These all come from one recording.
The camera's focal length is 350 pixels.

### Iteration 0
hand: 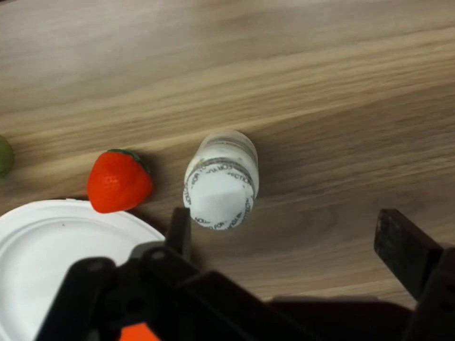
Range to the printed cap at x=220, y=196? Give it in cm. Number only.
19.1
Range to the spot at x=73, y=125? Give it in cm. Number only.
27.1
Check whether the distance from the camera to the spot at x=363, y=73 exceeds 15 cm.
yes
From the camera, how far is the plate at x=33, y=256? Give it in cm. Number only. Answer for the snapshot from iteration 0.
31.0
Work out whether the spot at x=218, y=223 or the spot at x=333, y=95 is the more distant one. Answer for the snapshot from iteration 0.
spot at x=333, y=95

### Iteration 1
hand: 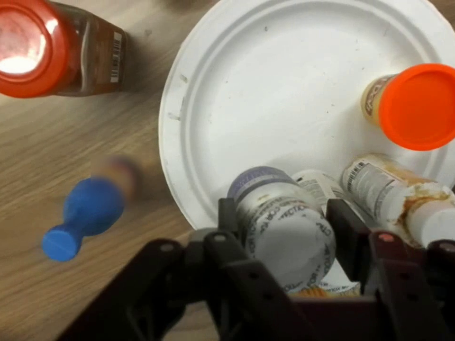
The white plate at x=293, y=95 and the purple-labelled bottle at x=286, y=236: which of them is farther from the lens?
white plate
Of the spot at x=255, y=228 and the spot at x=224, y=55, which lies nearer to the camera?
spot at x=255, y=228
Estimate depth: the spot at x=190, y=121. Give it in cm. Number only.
24.3

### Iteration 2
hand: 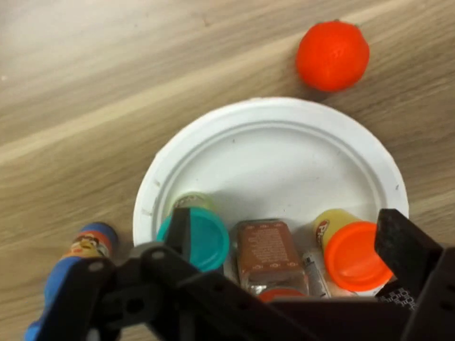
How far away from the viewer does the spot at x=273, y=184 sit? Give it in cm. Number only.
28.4
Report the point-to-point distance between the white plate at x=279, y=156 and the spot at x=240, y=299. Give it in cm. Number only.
19.8
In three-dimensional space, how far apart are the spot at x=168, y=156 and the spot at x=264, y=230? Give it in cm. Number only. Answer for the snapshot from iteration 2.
9.2
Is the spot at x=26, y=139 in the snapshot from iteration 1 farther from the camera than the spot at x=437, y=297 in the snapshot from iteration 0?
yes
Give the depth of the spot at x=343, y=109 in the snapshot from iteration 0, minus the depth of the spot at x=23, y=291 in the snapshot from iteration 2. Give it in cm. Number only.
-5.7
